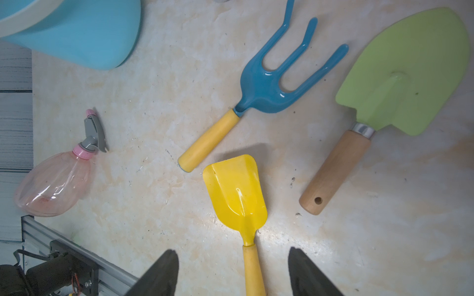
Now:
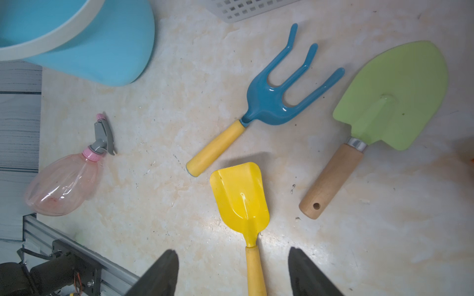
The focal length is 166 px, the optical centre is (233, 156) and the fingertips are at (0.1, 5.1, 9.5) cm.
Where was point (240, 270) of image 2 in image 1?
[237, 269]
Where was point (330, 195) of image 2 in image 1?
[334, 188]
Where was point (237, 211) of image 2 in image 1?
[233, 208]
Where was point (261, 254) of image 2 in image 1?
[259, 253]
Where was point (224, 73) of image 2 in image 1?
[216, 59]
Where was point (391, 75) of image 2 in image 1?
[402, 49]
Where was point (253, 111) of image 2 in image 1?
[248, 98]
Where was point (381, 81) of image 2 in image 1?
[391, 57]
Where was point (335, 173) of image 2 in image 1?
[338, 163]
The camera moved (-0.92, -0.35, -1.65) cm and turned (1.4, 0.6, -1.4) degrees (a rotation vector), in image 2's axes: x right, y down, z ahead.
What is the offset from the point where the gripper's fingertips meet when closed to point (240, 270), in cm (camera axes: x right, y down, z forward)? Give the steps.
Same point in image 1: (237, 269)
Lens distortion: small
With the camera's turn undone = (237, 269) rotated by (-1.4, -0.6, 1.4) degrees = (232, 275)
Shift in x = 232 − 240 = -8 px, too small to triangulate
Depth ≈ 23.1 cm
Right of the camera ≈ 0.9 cm
Down from the camera ≈ 14.8 cm
Offset = (right, down, depth) − fingertips = (0.9, 14.8, 23.1) − (0.1, 5.1, 9.5) = (0.8, 9.7, 13.6) cm
Is that point where the fingertips would close? no
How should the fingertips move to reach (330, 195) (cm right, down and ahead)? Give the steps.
Same point in image 1: (334, 188)
Lens distortion: small
With the camera's turn undone = (334, 188) rotated by (-1.4, -0.6, 1.4) degrees = (331, 194)
Shift in x = 331 − 330 = 1 px, too small to triangulate
Depth ≈ 16.8 cm
Right of the camera ≈ 9.9 cm
Down from the camera ≈ 3.7 cm
Offset = (right, down, depth) − fingertips = (9.9, 3.7, 16.8) − (0.1, 5.1, 9.5) = (9.8, -1.4, 7.3) cm
Is that point where the fingertips would close? no
